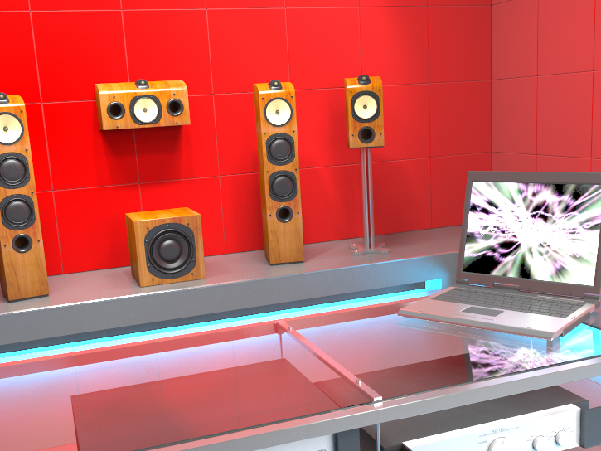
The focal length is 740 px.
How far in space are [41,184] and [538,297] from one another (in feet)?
11.0

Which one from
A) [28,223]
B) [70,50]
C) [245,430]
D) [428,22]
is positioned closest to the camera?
[245,430]

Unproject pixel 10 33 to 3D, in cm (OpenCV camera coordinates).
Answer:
(-160, -106, 410)

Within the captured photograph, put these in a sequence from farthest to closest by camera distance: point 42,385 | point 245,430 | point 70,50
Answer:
point 70,50 > point 42,385 > point 245,430

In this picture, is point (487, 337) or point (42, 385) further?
point (487, 337)

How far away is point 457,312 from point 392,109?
11.8 ft

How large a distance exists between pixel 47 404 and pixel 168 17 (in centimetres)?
355

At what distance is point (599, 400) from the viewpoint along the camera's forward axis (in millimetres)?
1610

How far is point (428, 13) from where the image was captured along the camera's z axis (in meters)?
4.98

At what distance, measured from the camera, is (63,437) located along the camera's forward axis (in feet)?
3.54

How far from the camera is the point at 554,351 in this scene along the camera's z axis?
4.35 feet

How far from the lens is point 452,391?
121cm

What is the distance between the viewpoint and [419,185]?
5.12m

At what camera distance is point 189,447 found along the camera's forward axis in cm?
106

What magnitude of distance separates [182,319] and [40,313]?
2.57 ft

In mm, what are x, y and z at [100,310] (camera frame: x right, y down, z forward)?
(-1007, 429, 3685)

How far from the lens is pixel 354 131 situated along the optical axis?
4.33m

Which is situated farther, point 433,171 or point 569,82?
point 433,171

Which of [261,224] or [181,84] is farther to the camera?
[261,224]

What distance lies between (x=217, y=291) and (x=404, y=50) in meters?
2.17

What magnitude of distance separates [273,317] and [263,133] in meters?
2.61

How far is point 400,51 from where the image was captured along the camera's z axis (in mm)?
4942

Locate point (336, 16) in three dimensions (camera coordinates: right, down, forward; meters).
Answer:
(0.23, -1.33, 4.75)
